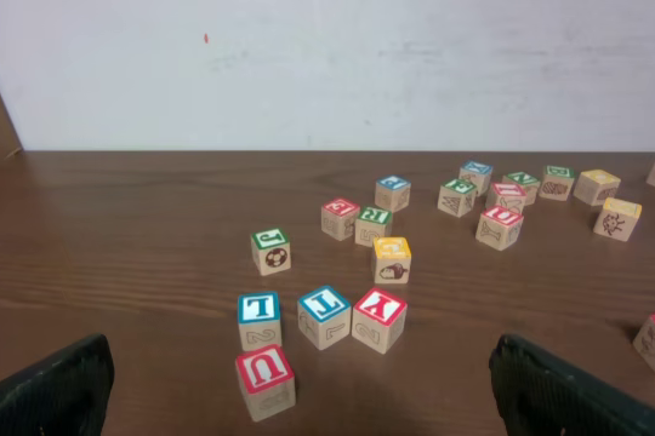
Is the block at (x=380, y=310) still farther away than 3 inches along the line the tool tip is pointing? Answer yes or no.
yes
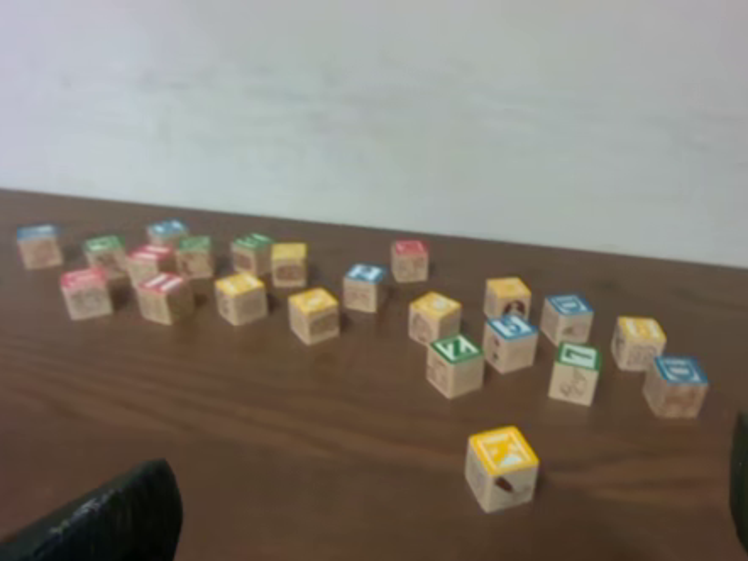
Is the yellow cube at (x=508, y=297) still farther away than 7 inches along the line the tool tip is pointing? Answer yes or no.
yes
